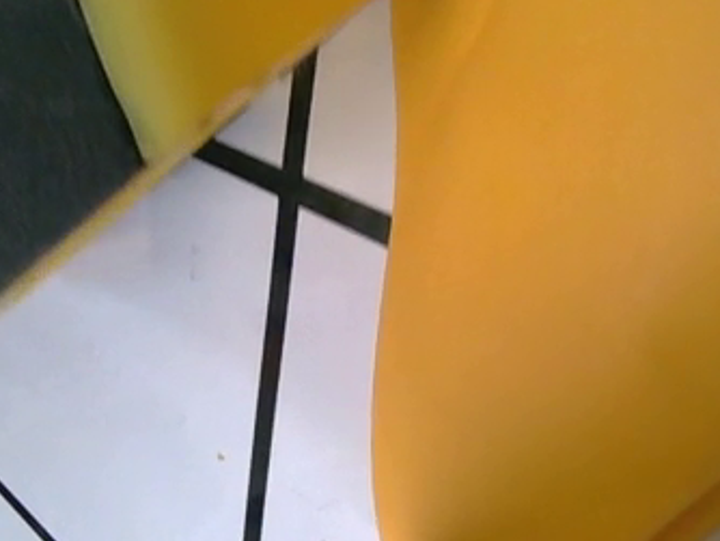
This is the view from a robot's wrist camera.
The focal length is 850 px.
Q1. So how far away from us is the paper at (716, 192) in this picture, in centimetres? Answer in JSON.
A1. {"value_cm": 6.7}

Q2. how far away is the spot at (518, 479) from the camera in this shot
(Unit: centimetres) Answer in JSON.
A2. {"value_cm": 8.3}

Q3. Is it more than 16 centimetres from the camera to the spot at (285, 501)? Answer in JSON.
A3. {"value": false}

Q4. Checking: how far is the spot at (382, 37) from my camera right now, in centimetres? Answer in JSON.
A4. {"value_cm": 9.5}

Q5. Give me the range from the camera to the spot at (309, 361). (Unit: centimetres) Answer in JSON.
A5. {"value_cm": 11.3}

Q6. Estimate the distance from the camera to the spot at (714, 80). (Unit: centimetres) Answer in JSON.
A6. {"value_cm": 6.6}

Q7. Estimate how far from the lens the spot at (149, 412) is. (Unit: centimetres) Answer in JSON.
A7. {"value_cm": 14.5}

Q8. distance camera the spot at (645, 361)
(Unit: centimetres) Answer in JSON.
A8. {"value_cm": 7.3}

